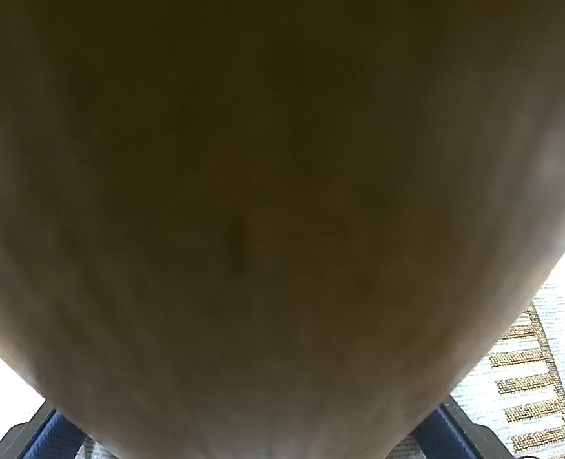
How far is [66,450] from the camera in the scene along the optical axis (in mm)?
78

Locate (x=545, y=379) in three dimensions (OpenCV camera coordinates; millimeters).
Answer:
(97, 50, 113)

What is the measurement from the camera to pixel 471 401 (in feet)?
0.358

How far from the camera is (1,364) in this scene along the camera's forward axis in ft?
0.356

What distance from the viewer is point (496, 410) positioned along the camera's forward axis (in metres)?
0.106

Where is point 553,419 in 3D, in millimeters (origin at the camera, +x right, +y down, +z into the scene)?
(96, 62, 102)

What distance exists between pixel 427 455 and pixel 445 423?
1.3 centimetres

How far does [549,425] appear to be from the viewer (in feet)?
0.332

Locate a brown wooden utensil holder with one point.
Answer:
(239, 157)

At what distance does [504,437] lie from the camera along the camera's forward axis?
0.327ft

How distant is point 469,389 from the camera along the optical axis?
112 millimetres

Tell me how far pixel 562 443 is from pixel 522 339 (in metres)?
0.043

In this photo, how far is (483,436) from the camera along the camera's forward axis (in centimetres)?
7.9
